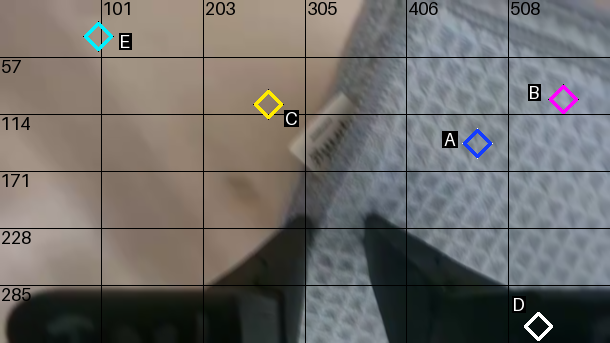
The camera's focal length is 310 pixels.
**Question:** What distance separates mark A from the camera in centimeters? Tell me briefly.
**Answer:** Looks like 9.9 cm.

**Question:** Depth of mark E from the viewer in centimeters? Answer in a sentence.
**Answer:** I'd estimate 9.7 cm.

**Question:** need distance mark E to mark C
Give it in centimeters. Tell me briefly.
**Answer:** Roughly 5.8 cm.

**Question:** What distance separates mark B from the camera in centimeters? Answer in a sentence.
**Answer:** The depth is 9.7 cm.

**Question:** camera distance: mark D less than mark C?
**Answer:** yes

